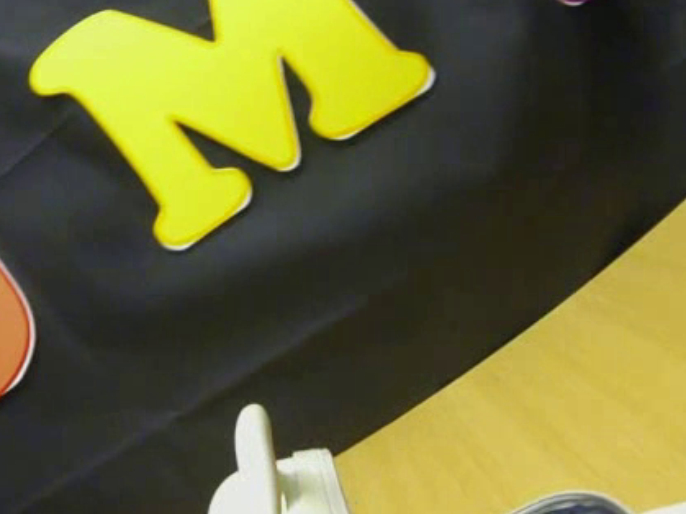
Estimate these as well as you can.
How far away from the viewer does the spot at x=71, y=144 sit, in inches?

Along the camera's viewing axis, the spot at x=71, y=144 is 17.9 in out.

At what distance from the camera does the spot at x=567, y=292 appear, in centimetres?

The spot at x=567, y=292 has a depth from the camera of 58.7 cm.

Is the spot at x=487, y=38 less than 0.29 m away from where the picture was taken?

no

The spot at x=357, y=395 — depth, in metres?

From the lens, the spot at x=357, y=395 is about 0.548 m away.

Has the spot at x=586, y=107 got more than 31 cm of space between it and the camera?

yes

